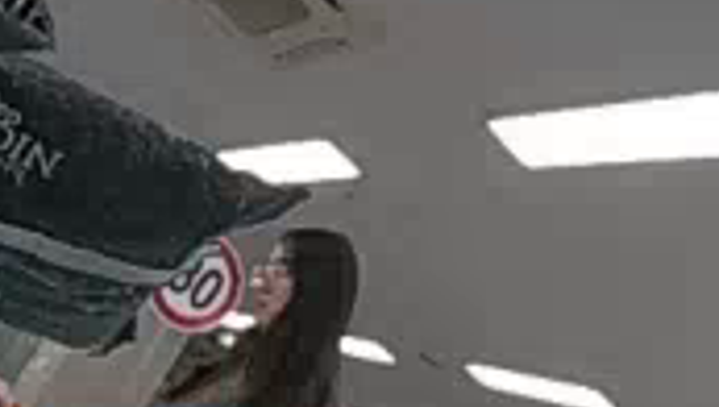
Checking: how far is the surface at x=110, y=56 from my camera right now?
I'd estimate 5044 mm.
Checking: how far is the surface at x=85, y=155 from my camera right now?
I'd estimate 199 mm.
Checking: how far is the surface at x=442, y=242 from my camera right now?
I'd estimate 4715 mm.
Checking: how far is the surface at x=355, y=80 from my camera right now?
I'd estimate 3740 mm.
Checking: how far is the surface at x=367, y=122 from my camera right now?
I'd estimate 4012 mm.
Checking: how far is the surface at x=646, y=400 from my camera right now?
I'd estimate 5102 mm.
